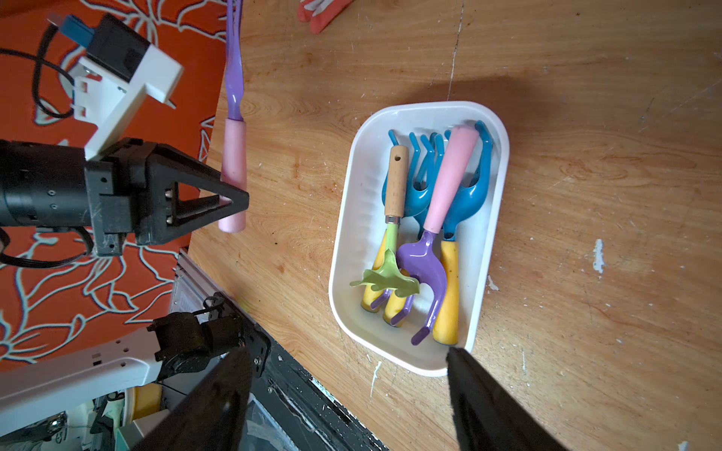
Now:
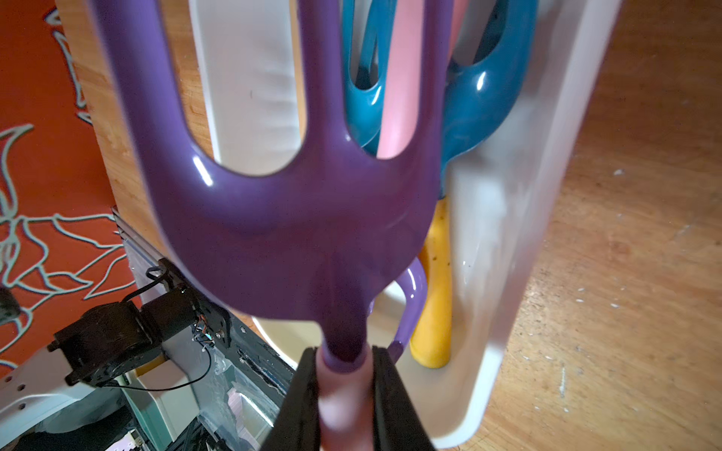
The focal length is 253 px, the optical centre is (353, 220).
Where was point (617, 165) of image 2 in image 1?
[530, 235]
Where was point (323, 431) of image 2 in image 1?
moved
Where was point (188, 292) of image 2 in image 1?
[238, 320]
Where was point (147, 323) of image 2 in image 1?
[206, 336]
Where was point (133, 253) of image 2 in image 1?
[183, 289]
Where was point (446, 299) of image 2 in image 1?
[456, 296]
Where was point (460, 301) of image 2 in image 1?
[463, 311]
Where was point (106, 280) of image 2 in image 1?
[147, 310]
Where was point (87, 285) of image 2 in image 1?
[133, 310]
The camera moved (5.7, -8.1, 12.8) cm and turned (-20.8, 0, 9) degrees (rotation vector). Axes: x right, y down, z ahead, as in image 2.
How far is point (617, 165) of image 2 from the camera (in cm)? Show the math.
Same point in image 1: (530, 235)
Lens distortion: small
With the camera's turn undone = (530, 235) rotated by (20.8, 0, -9) degrees = (535, 110)
Shift in x = 535 - 617 = -82 px
Pixels from centre = 535 - 353 = 182 px
Depth = (focal length · move right - pixels from centre · move ahead) / shift = (253 · 5.7 - 182 · 12.8) / (-82) = (1442.1 - 2329.6) / (-82) = -887.5 / (-82) = 10.8 cm
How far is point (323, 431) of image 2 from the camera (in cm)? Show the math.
Same point in image 1: it moved, so can't triangulate
Depth ≈ 7.2 cm
